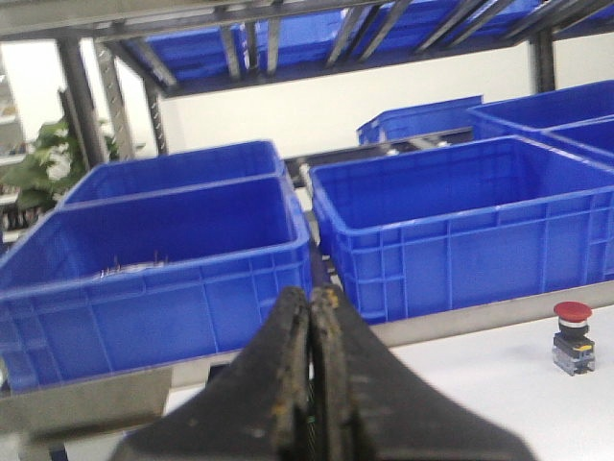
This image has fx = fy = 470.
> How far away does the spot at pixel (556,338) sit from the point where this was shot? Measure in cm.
55.8 centimeters from the camera.
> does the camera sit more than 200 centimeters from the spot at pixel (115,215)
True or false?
False.
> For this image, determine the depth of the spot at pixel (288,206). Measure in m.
The camera is 0.704 meters from the spot at pixel (288,206).
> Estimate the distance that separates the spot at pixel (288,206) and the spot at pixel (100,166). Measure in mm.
567 millimeters
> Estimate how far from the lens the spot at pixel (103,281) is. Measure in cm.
Looks like 56.0 centimeters.
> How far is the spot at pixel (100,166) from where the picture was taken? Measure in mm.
About 1059 millimeters from the camera.
